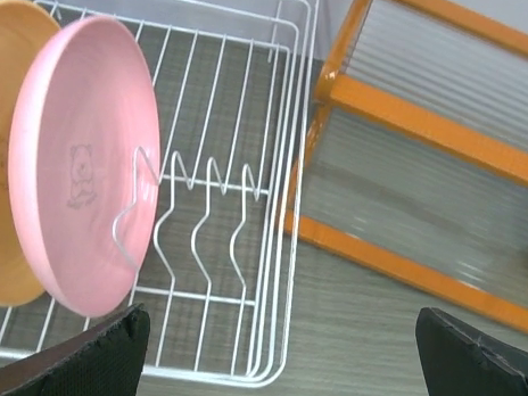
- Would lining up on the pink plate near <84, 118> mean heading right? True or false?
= False.
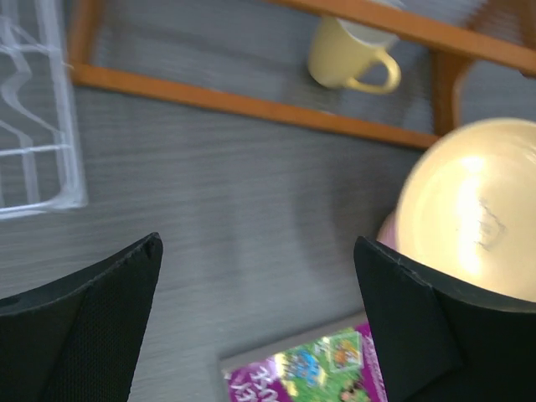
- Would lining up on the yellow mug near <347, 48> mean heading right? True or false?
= True.
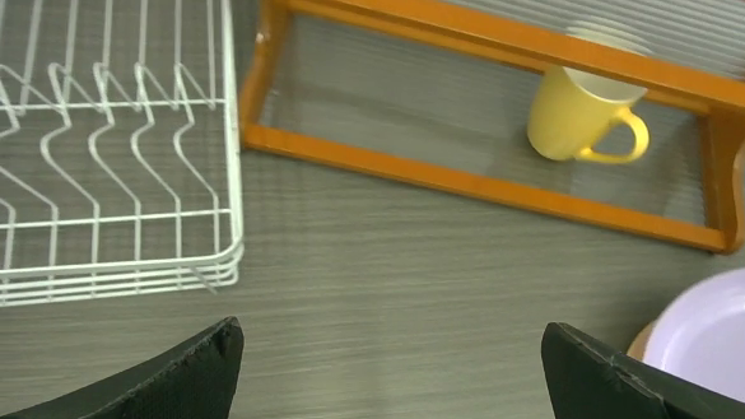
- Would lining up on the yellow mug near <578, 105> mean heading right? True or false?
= True.
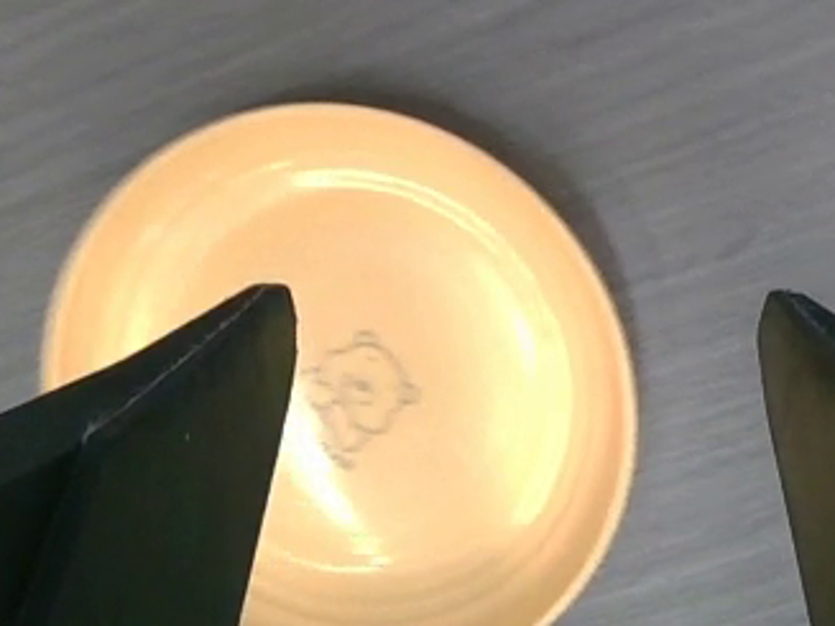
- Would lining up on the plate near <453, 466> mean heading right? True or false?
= False.
